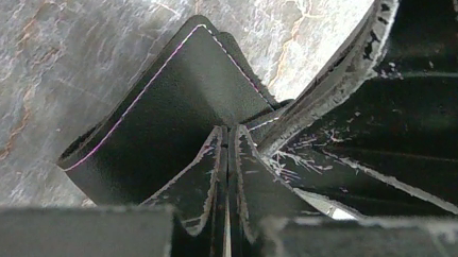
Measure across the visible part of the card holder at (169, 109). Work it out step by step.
Real size ≈ 7.2 cm
Edges: (95, 201), (241, 55)
Size in the image = √((241 − 95)² + (201 − 55)²) = 206 px
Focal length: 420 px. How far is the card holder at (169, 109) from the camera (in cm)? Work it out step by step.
Distance = focal length × real size / size in the image = 420 × 7.2 / 206 = 14.7 cm
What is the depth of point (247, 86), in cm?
15.8
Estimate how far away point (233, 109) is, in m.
0.155
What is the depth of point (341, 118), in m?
0.109
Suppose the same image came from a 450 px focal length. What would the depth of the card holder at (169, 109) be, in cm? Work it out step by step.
Distance = focal length × real size / size in the image = 450 × 7.2 / 206 = 15.7 cm
